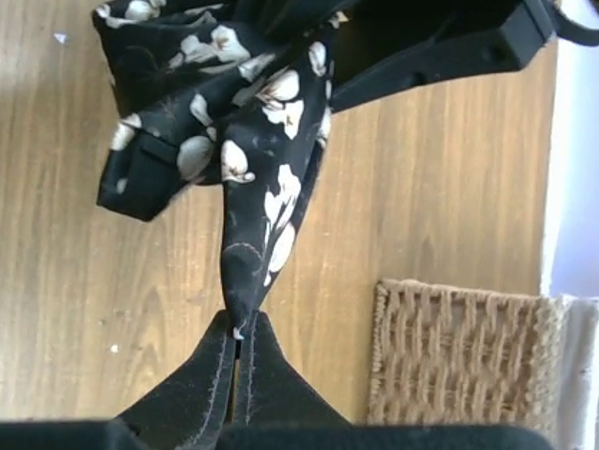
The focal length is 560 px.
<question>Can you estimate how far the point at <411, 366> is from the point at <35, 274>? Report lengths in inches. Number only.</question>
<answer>11.5</answer>
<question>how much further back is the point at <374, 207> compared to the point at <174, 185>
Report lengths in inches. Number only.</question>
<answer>12.1</answer>
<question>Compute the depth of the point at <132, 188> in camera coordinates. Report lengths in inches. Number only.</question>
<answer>6.8</answer>
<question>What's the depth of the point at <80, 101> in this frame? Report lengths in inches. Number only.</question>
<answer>12.3</answer>
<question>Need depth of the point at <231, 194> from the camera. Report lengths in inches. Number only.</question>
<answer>5.6</answer>
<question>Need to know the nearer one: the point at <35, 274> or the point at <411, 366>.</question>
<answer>point at <35, 274></answer>
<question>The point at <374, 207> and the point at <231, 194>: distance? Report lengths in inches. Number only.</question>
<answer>13.8</answer>
